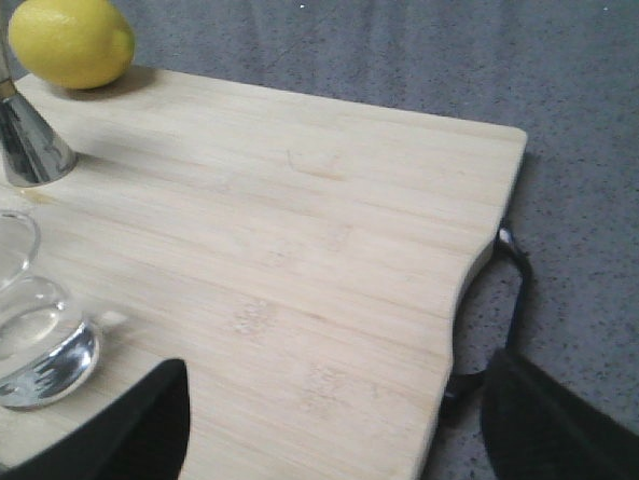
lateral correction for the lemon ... Left.
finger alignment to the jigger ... Left: 16.9 cm / up: 1.3 cm.
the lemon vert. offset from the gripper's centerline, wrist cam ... Up: 7.3 cm.
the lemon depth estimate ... 34.8 cm.
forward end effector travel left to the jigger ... 20.6 cm.
